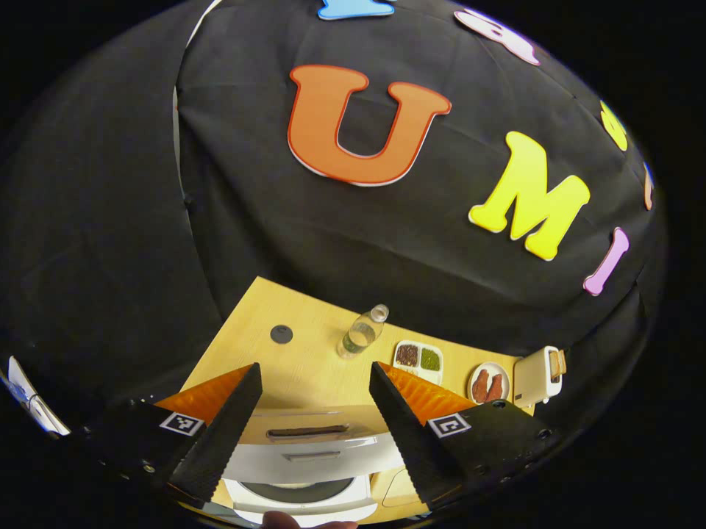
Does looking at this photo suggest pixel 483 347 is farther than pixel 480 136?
Yes

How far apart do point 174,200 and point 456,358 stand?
90.0 cm

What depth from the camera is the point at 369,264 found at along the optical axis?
2.008ft

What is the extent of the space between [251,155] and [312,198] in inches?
7.19

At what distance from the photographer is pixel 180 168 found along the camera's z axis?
0.422 meters

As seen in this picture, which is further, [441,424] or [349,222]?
[349,222]

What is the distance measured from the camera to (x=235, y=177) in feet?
1.525

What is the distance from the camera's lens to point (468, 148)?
1.264ft

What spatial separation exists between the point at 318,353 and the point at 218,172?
0.543 metres

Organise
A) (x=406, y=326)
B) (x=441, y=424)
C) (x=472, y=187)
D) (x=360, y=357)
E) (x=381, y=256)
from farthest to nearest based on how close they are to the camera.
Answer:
(x=406, y=326) > (x=381, y=256) > (x=360, y=357) > (x=472, y=187) > (x=441, y=424)

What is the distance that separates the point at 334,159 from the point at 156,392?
4.189ft

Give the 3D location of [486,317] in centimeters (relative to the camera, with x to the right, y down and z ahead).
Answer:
(47.4, 20.7, 71.0)

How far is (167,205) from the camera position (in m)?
0.431

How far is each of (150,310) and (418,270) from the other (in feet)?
2.665

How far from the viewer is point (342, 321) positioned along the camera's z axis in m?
0.573

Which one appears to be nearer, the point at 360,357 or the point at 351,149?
the point at 351,149

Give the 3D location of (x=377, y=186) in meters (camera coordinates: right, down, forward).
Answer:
(0.056, -0.187, 0.475)

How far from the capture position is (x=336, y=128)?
0.390m

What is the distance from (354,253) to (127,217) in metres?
0.577

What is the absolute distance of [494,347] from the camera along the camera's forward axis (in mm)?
785

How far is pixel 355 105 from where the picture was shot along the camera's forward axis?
352 mm

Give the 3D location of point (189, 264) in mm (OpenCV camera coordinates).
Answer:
(-503, -2, 599)

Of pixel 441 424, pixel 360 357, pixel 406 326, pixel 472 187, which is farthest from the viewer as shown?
pixel 406 326
